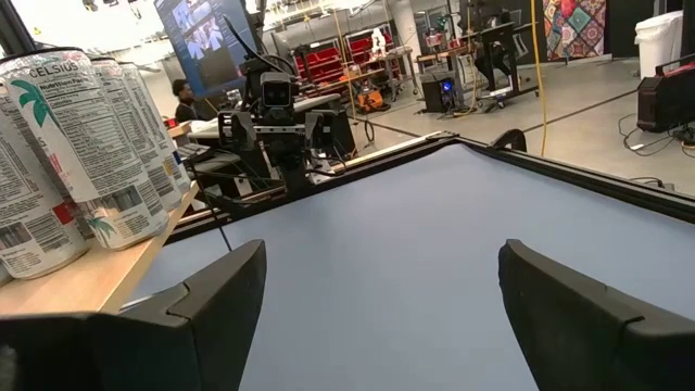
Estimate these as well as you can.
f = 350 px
### Along the viewing direction, how far away is point column 257, row 24?
A. 107.5 cm B. 174.0 cm C. 66.4 cm D. 41.0 cm
A. 107.5 cm

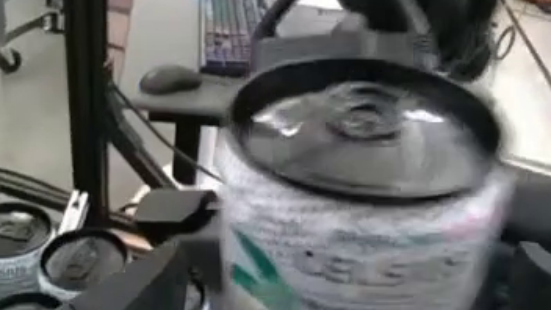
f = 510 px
### Along the viewing direction, how far away is point column 367, row 191?
A. 15.9 cm B. 8.4 cm
B. 8.4 cm

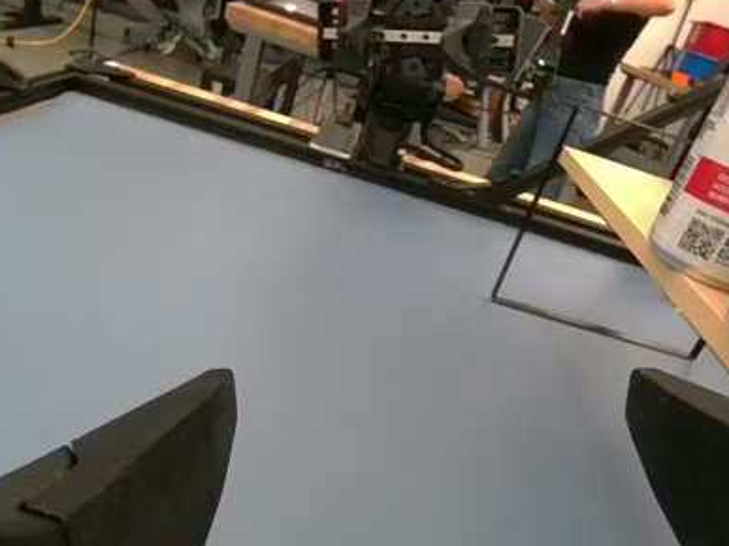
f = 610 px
### Along the viewing direction, how far away is point column 59, row 328?
A. 36.7 cm B. 17.0 cm C. 79.1 cm
A. 36.7 cm

